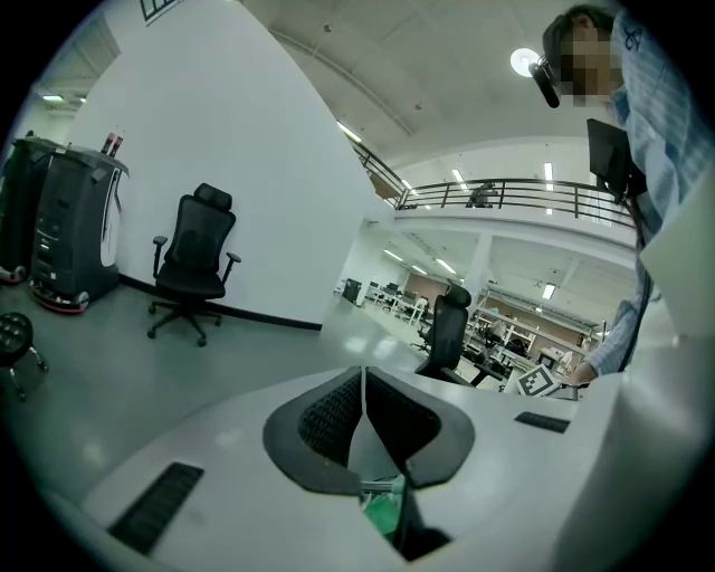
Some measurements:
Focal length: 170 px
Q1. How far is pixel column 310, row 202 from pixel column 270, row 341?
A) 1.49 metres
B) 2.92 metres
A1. A

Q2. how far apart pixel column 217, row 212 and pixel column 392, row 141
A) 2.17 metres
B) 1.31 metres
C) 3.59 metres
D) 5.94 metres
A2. D

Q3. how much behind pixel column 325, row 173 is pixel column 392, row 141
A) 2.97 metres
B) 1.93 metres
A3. A

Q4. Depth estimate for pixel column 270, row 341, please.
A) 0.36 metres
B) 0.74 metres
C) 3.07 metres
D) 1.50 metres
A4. D

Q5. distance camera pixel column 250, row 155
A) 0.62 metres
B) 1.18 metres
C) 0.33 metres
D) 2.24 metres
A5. B

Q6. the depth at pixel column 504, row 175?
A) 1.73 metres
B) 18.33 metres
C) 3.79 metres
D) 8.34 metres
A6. C

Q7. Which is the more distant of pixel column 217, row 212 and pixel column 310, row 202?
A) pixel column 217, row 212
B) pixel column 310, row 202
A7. B

